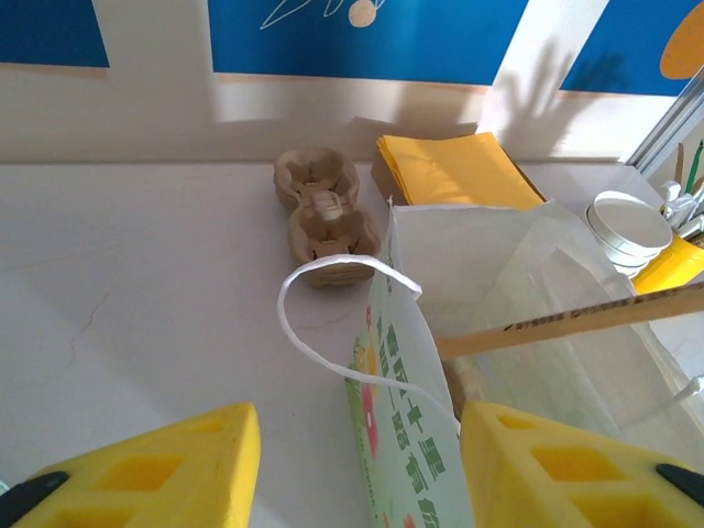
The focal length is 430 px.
Input: How do the spot at column 503, row 125 and the spot at column 309, row 384 compare, which is closer to the camera?
Output: I'd say the spot at column 309, row 384.
Input: What distance separates the spot at column 568, row 120 from the spot at column 548, row 47?
Output: Roughly 6.5 inches in a straight line.
Input: The spot at column 548, row 47 and the spot at column 568, row 120: how much farther off is the second one?
Output: Something like 4.7 inches.
Input: Work out how far the spot at column 177, row 208 is from the camera's viewpoint.
Output: The camera is 22.7 inches from the spot at column 177, row 208.
Input: Along the viewing direction, how far away is the spot at column 282, row 252?
Output: Approximately 22.0 inches.
Input: Tell me the distance from the viewpoint to the spot at column 381, row 144.
Output: 24.9 inches.
